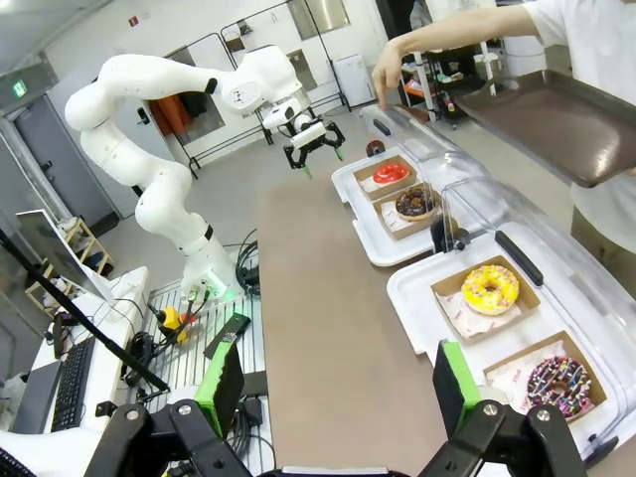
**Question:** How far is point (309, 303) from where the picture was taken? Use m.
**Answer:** 0.72 m.

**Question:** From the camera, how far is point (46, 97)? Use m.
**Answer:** 3.14 m.

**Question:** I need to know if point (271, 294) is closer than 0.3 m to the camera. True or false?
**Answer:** False.

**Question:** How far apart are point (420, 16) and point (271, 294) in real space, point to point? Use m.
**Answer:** 3.24 m.

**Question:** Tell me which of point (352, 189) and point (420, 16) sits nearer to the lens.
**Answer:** Point (352, 189).

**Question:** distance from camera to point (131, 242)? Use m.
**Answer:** 3.50 m.

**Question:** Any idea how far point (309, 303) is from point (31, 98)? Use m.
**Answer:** 4.03 m.

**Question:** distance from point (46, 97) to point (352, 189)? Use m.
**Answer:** 4.31 m.

